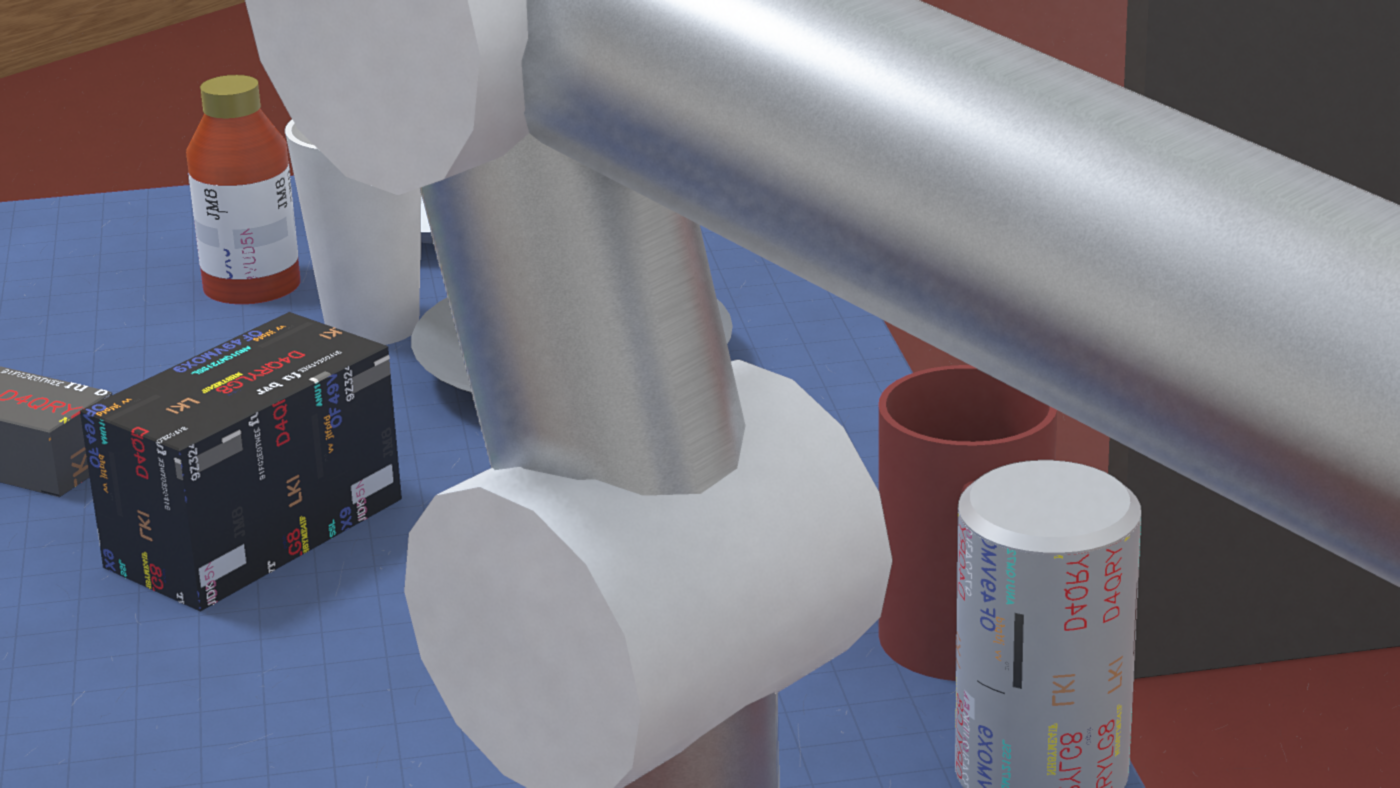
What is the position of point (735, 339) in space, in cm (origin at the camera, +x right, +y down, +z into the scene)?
(1.8, -2.8, 140.4)

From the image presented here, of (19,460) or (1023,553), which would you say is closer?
(1023,553)

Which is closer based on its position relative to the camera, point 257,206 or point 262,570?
point 262,570

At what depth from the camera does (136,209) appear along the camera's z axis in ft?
5.207

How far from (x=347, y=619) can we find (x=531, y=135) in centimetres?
46.1

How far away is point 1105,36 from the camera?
14.246 feet

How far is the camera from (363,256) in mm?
1382

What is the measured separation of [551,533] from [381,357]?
18.82 inches

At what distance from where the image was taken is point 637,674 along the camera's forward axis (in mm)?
756

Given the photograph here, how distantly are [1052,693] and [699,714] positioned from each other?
0.242 metres

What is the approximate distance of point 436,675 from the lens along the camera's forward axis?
0.825 meters

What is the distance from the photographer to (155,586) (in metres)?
1.189

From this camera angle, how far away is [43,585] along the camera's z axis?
120.0cm

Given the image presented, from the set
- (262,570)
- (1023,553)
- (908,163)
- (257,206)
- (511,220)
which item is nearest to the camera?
(908,163)

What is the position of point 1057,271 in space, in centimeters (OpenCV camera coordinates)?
(8.1, -2.8, 62.0)

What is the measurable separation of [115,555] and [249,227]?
11.47 inches

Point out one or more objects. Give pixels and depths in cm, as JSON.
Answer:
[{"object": "can", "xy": [1046, 627], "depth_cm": 97.7}, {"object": "bottle", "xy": [241, 197], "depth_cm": 143.5}]

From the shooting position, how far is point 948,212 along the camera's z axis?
637 millimetres
